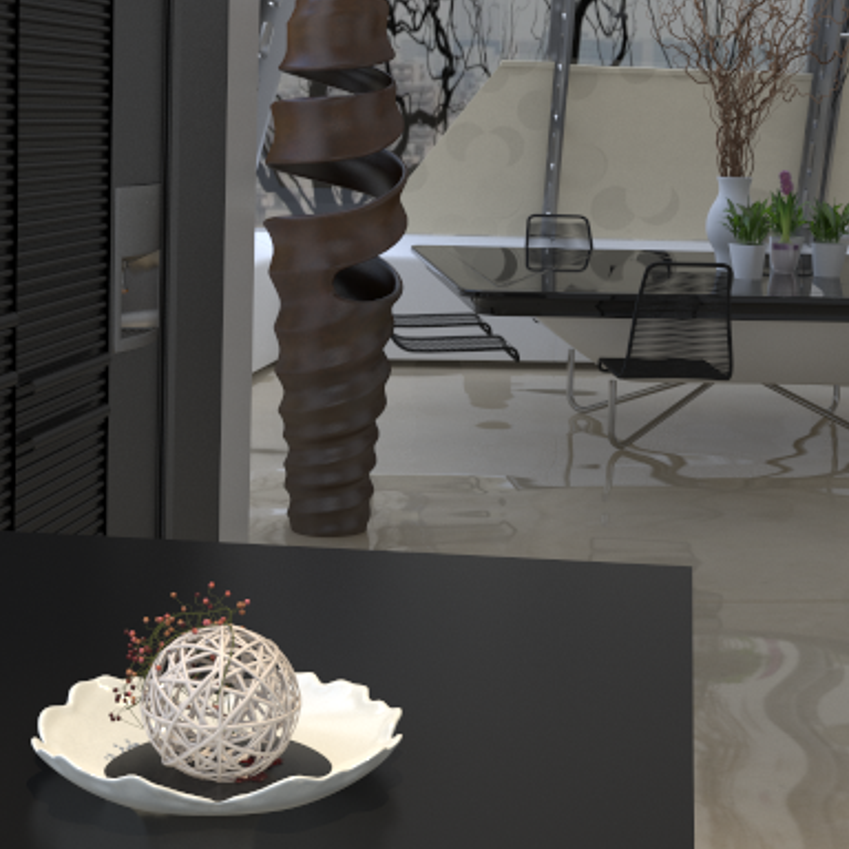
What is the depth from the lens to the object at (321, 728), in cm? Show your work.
Opposite edges: (32, 744), (399, 740)
True span parallel to the image plane ≈ 33.5 cm
Span in the image = sqrt((399 - 32)^2 + (744 - 740)^2) = 367 px
Focal length ≈ 1960 px
Distance from the camera = focal length * true span / span in the image = 1960 * 33.5 / 367 = 178.9 cm
